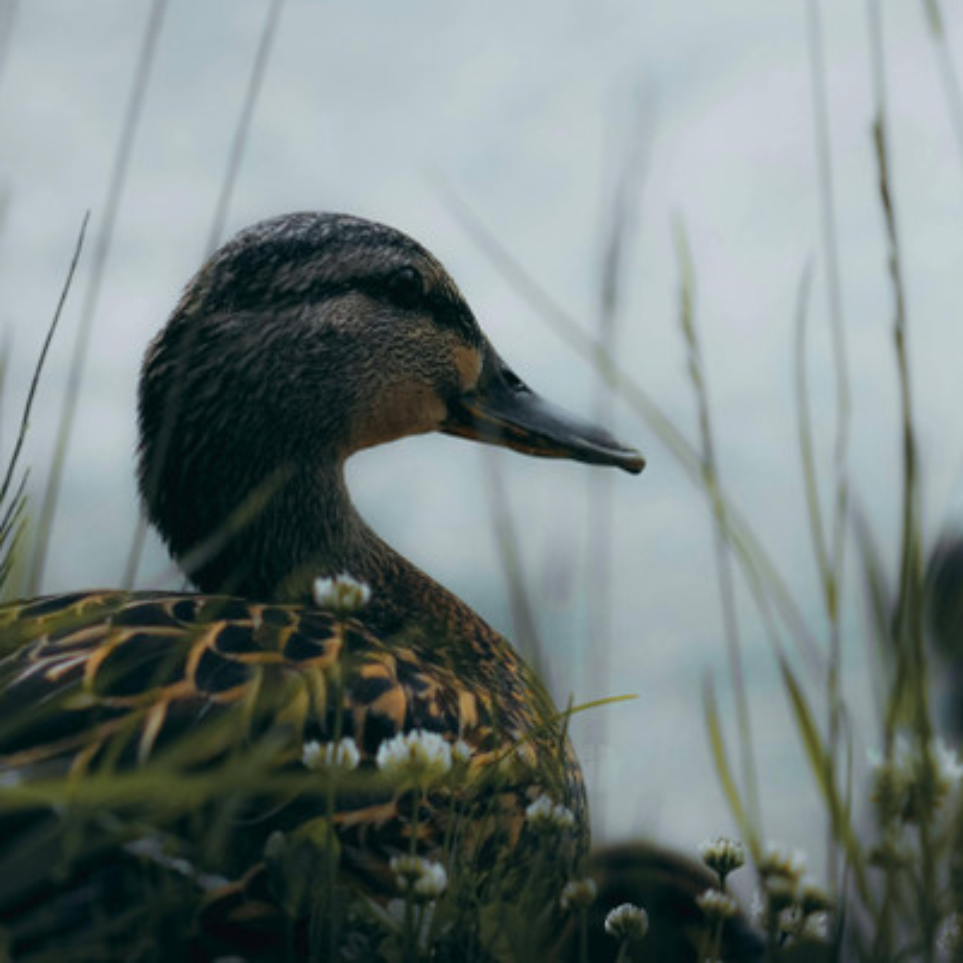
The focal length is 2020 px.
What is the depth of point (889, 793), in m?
0.46
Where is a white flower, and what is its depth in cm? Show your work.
Position in the image: (913, 779)
Endpoints: (870, 798), (959, 760)
Size in the image = √((959 - 870)² + (798 - 760)²) = 97 px
True size ≈ 2.2 cm
Distance from the camera = focal length · true size / size in the image = 2020 · 2.2 / 97 = 45.8 cm
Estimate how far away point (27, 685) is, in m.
0.54
